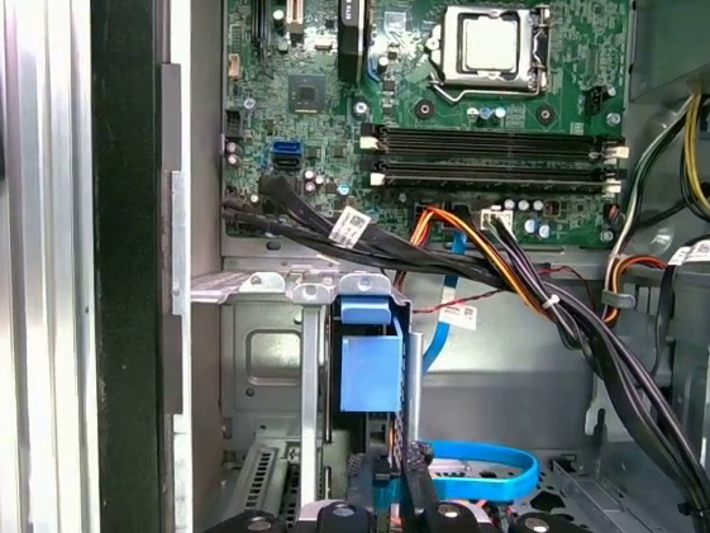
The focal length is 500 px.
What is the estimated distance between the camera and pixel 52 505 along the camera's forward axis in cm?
32.7

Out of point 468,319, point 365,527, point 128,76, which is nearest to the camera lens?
point 365,527

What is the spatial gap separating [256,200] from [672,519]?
11.20 inches

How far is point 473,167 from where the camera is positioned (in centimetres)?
29.7

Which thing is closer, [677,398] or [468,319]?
[468,319]

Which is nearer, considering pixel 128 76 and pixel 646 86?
pixel 128 76

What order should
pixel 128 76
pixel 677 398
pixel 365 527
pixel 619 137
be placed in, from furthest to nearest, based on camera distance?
pixel 677 398, pixel 619 137, pixel 128 76, pixel 365 527

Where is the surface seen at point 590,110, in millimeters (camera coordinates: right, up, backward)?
(143, 94, -305)

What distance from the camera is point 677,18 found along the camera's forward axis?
0.278 metres

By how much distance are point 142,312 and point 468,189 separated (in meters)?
0.211

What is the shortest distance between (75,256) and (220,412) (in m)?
0.136

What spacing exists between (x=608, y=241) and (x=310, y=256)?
18.7 centimetres

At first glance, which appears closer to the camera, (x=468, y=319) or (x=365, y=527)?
(x=365, y=527)

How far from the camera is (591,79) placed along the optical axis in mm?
309

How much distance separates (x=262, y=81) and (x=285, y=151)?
44mm

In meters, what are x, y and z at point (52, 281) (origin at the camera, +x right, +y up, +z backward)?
(-0.194, -0.010, -0.319)

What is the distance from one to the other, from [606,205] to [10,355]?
0.391m

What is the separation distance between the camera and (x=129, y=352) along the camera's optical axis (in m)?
0.149

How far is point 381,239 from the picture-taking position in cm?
23.9

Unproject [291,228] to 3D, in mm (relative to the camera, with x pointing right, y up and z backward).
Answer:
(-31, 19, -250)

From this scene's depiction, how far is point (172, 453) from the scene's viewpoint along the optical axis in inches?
6.21

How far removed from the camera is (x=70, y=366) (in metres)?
0.323

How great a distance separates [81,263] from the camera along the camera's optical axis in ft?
1.047
